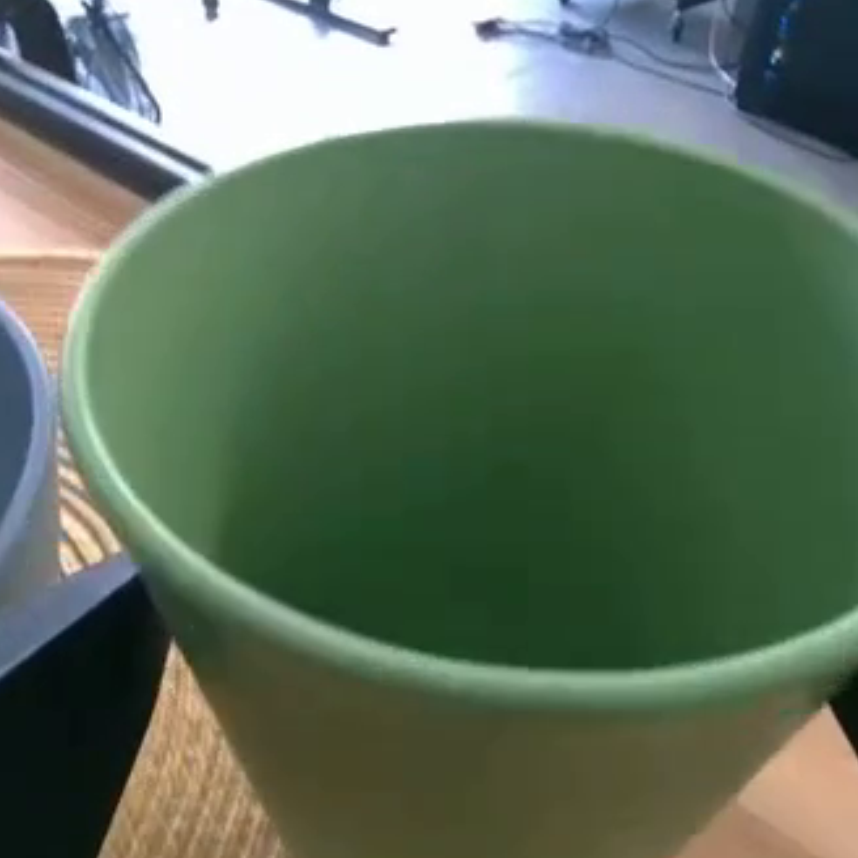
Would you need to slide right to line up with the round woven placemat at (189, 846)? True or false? False.
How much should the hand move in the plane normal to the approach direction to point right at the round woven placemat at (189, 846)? 54 millimetres to the left, 76 millimetres down.
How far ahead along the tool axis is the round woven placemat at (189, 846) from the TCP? 28 millimetres.
